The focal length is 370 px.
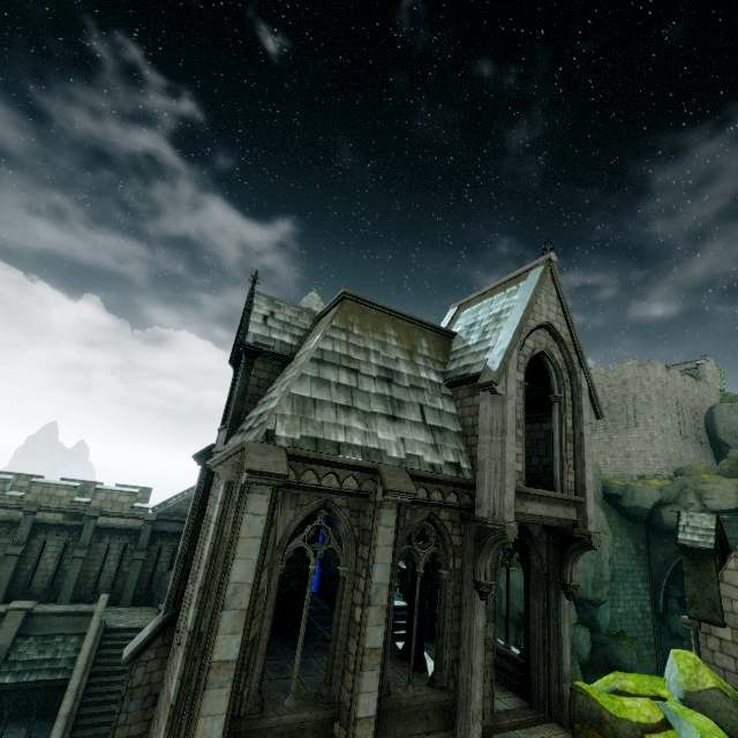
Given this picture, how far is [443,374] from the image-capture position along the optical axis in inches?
543

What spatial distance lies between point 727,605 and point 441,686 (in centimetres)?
1006

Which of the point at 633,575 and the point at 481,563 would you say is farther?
the point at 633,575

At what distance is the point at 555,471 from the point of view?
12266 mm

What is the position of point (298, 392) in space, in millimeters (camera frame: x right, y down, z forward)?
(-1901, 634, 9891)

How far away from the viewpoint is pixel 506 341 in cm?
1189

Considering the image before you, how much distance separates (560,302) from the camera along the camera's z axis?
13609 millimetres

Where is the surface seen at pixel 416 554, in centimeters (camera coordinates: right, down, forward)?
(134, 518, 1034)

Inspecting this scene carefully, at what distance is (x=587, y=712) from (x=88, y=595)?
2422 cm

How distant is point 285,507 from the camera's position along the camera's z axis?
8766 mm

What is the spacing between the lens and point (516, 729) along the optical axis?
34.0ft

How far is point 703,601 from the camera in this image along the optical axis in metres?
12.3

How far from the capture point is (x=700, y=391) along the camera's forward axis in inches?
1670

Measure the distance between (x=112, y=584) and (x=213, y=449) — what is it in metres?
15.1

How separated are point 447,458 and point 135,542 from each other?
2102 cm

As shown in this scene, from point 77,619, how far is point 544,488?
2231 centimetres

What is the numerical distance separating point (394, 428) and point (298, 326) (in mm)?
6427

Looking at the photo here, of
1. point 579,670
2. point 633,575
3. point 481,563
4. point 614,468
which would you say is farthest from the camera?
point 614,468

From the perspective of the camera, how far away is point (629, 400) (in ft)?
127

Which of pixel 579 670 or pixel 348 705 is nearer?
pixel 348 705

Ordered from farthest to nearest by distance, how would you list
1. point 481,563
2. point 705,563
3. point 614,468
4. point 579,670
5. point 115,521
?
point 614,468, point 579,670, point 115,521, point 705,563, point 481,563

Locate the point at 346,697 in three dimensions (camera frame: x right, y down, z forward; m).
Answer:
(-0.50, 7.32, 8.23)

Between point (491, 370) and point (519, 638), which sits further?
point (519, 638)
